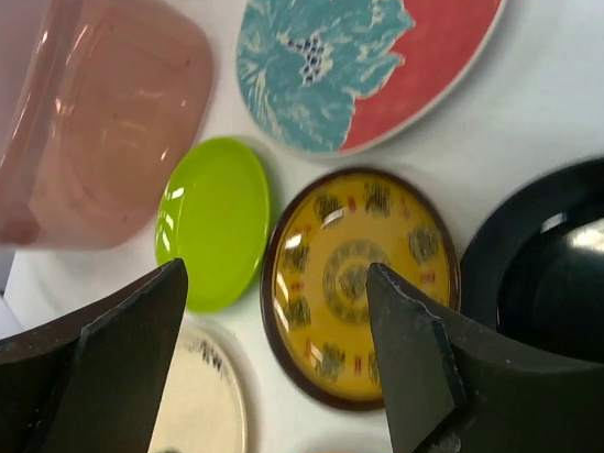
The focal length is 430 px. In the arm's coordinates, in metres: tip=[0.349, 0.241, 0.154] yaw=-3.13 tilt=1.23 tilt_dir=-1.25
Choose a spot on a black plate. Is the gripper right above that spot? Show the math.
Black plate: pixel (553, 273)
Where the gripper would land: (431, 295)
Gap right in the picture ≈ 0.064 m
Gap up in the picture ≈ 0.008 m
Picture right, in the arm's axes = (cos(yaw), sin(yaw)) = (cos(-3.13), sin(-3.13)) = (-1.000, -0.012)
Picture up, in the arm's axes = (-sin(yaw), cos(yaw)) = (0.012, -1.000)
Move = gap right * picture right + gap up * picture up = 0.064 * (-1.000, -0.012) + 0.008 * (0.012, -1.000) = (-0.064, -0.009) m
New position = tip + move = (0.349, 0.241) + (-0.064, -0.009) = (0.285, 0.232) m
Distance to move = sqrt((-0.064)^2 + (-0.009)^2) = 0.065 m
Lined up (within 0.02 m)? 0.065 >= 0.02, so no
